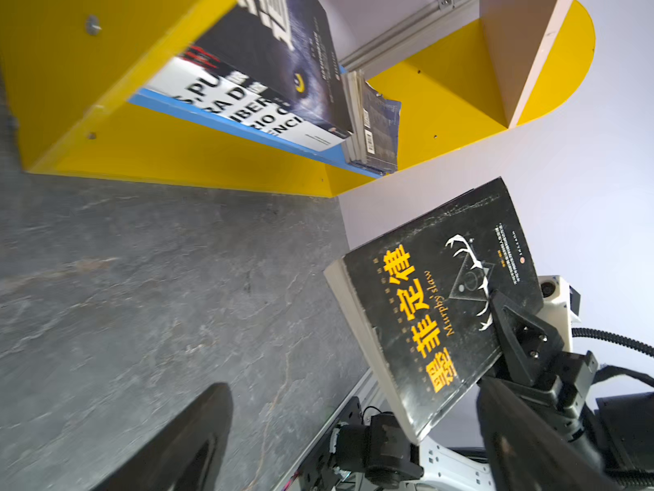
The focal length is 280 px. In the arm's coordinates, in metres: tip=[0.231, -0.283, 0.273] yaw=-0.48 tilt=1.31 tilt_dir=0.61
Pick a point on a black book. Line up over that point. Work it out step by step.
Black book: pixel (267, 46)
Where the gripper would land: (39, 419)
Error right in the image ≈ -0.031 m (measured parallel to the ground, though from here the point appears right of the landing spot)
Error up in the image ≈ 0.231 m
Image right, in the arm's axes = (cos(yaw), sin(yaw)) = (cos(-0.48), sin(-0.48)) = (0.887, -0.462)
Image up, in the arm's axes = (-sin(yaw), cos(yaw)) = (0.462, 0.887)
Move = error right × image right + error up × image up = -0.031 × (0.887, -0.462) + 0.231 × (0.462, 0.887) = (0.079, 0.219) m
Target = tip + move = (0.231, -0.283) + (0.079, 0.219) = (0.310, -0.064) m
Length of the move = √(0.079² + 0.219²) = 0.233 m
Already lined up (within 0.02 m)? 0.233 ≥ 0.02, so no
